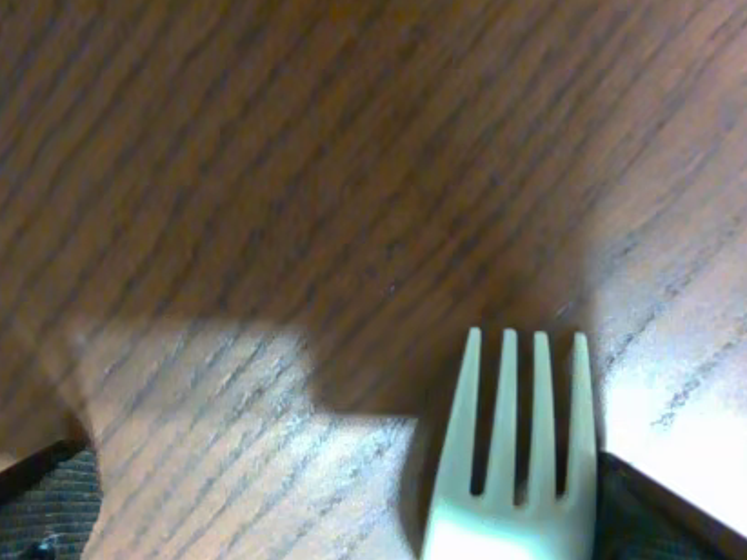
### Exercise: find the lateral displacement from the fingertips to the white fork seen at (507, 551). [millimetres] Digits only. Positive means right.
27

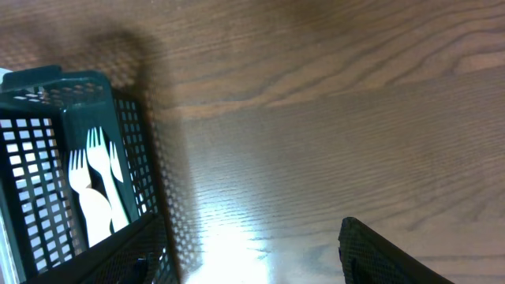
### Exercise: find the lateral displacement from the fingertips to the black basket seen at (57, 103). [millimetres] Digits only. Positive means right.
-222

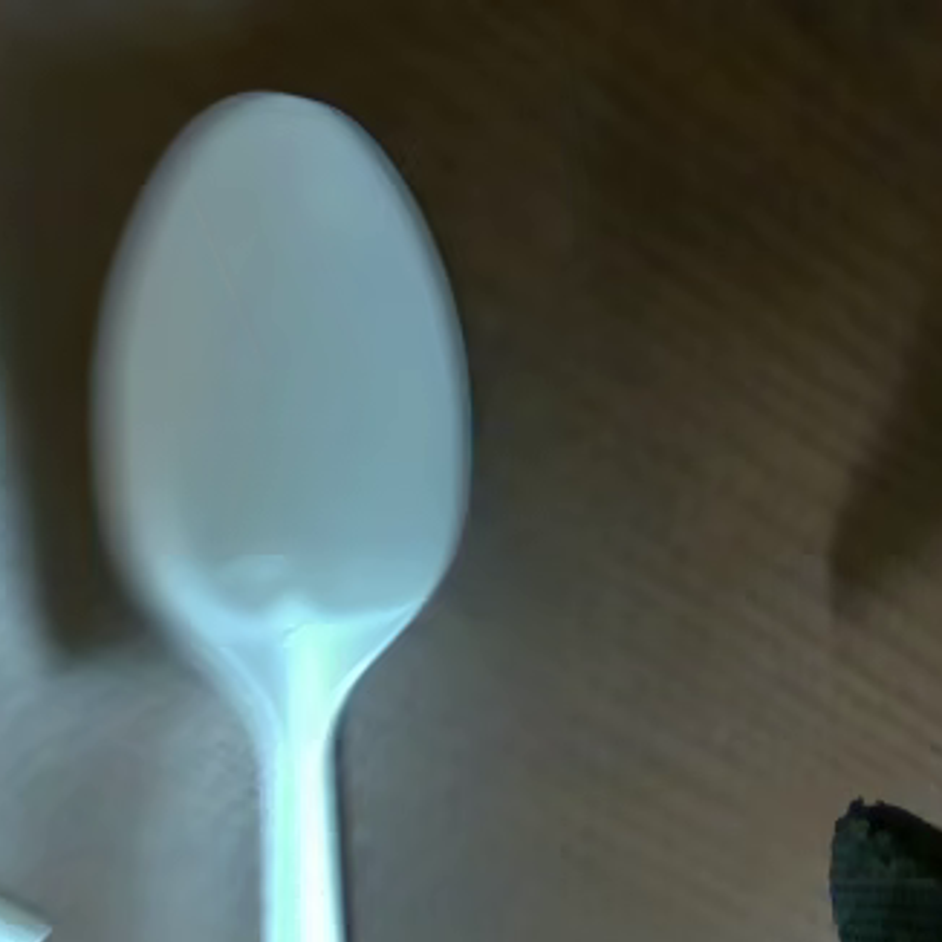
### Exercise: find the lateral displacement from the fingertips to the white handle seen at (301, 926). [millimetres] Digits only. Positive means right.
-11

